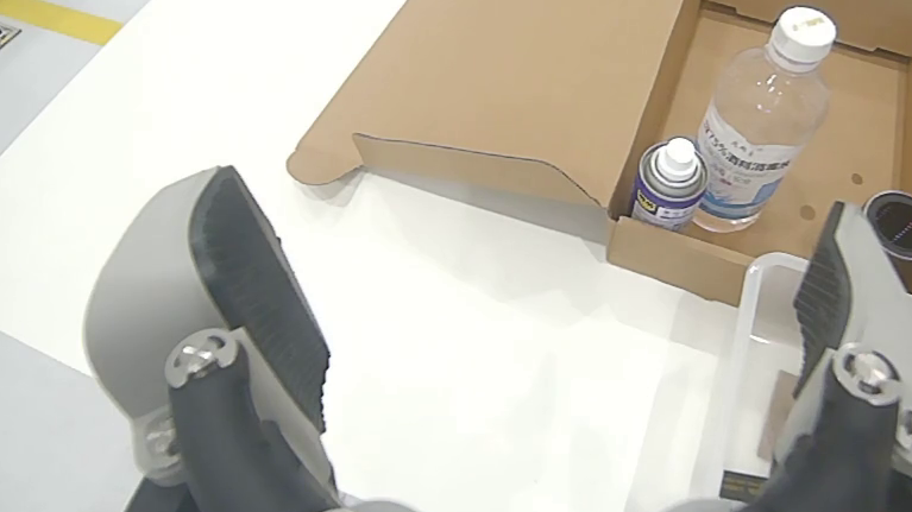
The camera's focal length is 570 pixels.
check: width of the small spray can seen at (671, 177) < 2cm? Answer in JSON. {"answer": false}
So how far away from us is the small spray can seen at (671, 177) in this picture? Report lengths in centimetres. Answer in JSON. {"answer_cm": 34.0}
